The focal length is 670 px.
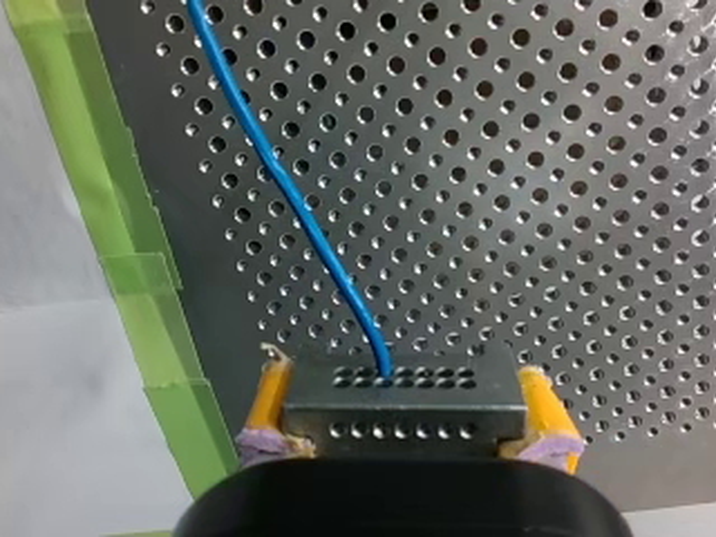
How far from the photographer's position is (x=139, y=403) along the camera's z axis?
1.461 ft

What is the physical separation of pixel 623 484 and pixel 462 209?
22.2 cm

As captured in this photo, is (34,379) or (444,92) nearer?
(444,92)

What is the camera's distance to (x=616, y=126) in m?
0.33

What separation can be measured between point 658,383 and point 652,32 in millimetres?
203

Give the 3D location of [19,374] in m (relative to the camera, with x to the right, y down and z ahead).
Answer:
(-0.220, 0.069, 0.451)

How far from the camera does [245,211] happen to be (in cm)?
37.9

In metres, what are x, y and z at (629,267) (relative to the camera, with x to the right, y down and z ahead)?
(0.150, -0.001, 0.364)

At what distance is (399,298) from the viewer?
0.39 meters

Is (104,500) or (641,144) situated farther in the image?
(104,500)

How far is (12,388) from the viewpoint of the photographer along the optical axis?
0.46 metres

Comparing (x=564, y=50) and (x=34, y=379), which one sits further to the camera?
(x=34, y=379)

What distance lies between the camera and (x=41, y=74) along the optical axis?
1.157 feet

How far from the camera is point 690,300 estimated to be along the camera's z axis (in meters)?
0.37

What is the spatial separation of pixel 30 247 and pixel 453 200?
24.6cm

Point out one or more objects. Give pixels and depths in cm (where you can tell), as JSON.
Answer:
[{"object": "perforated table", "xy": [645, 168], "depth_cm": 33.9}, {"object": "blue cable", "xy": [280, 182]}, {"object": "grey connector", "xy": [401, 417]}]

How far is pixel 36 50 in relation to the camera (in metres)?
0.35

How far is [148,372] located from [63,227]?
0.10 meters
